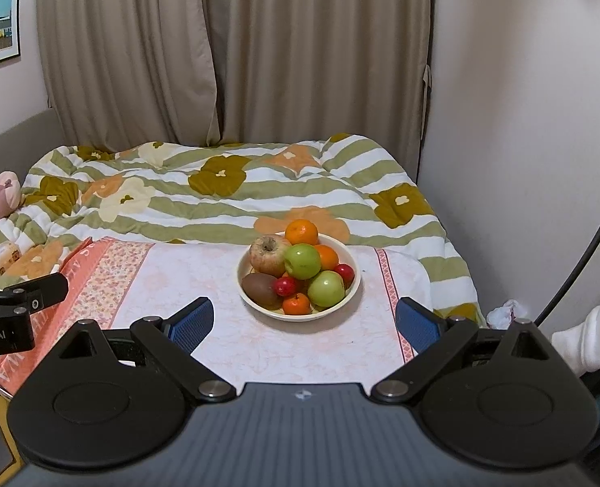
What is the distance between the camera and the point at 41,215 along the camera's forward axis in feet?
2.866

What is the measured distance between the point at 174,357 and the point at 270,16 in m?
1.476

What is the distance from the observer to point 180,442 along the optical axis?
0.136ft

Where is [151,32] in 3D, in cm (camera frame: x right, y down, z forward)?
(-72.7, -101.6, 106.8)

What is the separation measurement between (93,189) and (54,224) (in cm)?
25.6

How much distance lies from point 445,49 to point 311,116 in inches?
29.45

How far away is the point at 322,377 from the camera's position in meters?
0.362

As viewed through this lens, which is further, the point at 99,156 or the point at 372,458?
the point at 99,156

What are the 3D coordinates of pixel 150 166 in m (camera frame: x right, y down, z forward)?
(-0.708, -0.356, 1.279)

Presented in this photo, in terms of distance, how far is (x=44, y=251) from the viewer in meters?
0.794

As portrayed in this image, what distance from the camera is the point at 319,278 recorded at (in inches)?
17.14

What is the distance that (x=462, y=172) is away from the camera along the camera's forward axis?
107.3 centimetres

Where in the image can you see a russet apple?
(268, 254)

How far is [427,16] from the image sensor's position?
1022mm

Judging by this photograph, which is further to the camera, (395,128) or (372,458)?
(395,128)

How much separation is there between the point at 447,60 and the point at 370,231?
0.880 meters

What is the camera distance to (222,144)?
1416 mm

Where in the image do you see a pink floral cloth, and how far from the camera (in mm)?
(257, 345), 403 mm

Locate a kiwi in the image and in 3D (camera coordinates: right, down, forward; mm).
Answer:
(260, 289), at (-57, 67, 436)

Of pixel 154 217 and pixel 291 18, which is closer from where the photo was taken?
pixel 154 217
